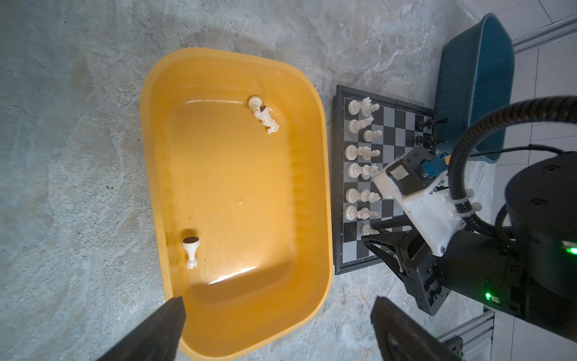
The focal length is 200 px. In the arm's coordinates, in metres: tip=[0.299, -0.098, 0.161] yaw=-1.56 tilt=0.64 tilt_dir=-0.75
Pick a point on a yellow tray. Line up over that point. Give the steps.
Yellow tray: at (312, 219)
Going straight down, the gripper lands at: (214, 238)
Offset right in the picture ≈ 0.106 m
Offset up in the picture ≈ 0.019 m
Picture right, in the arm's axes = (cos(yaw), sin(yaw)) = (cos(-1.56), sin(-1.56)) = (0.011, -1.000)
Picture up, in the arm's axes = (-sin(yaw), cos(yaw)) = (1.000, 0.011)
Move = offset right * picture right + offset up * picture up = 0.106 * (0.011, -1.000) + 0.019 * (1.000, 0.011) = (0.020, -0.106) m
Goal = tip + move = (0.299, -0.098) + (0.020, -0.106) = (0.319, -0.204) m
Length of the move = sqrt(0.020^2 + (-0.106)^2) = 0.108 m
Lined up before the move (within 0.02 m)? 0.108 >= 0.02, so no
